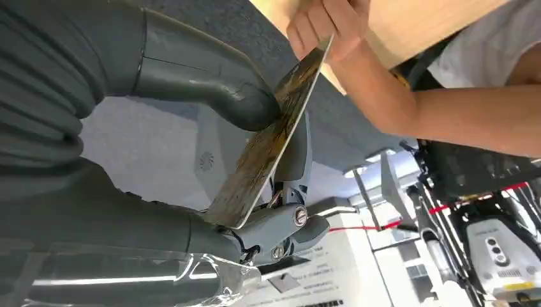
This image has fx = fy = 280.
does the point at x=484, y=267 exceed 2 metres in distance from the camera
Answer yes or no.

no

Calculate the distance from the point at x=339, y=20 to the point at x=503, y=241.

1.68 metres

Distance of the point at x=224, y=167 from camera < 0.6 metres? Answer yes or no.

no

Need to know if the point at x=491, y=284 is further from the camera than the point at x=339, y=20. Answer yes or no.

yes

